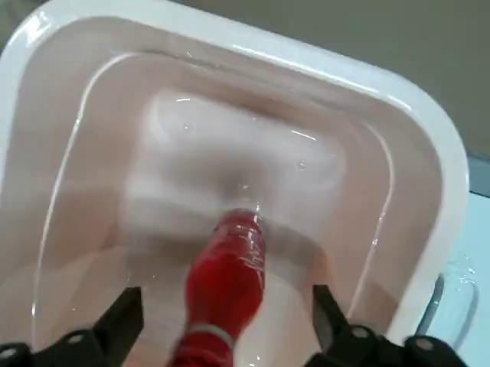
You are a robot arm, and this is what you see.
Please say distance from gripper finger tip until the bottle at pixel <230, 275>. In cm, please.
1.7 centimeters

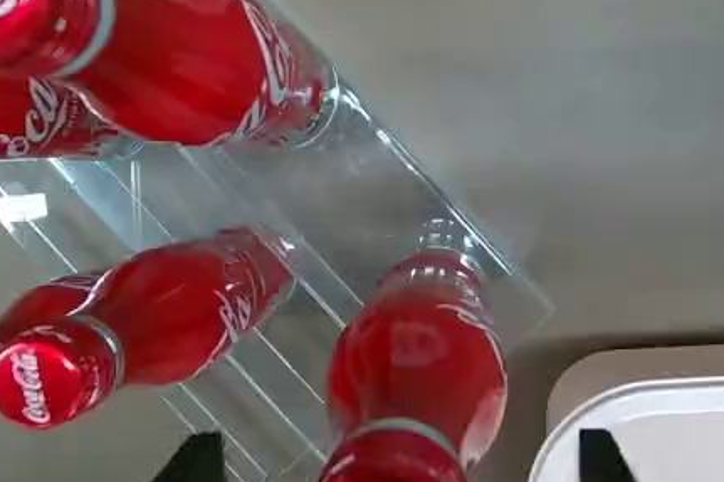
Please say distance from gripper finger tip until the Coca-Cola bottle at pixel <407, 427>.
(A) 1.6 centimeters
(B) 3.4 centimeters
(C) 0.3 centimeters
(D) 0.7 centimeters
(B)

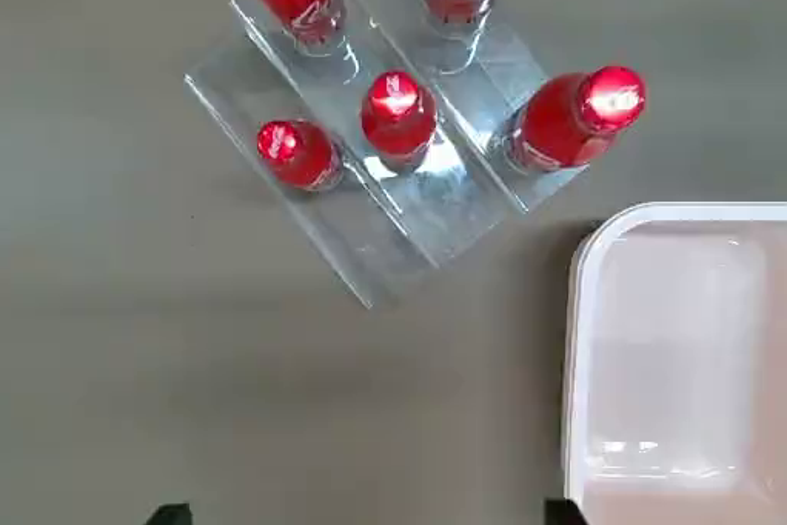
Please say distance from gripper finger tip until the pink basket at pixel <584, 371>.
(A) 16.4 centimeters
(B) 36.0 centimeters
(B)

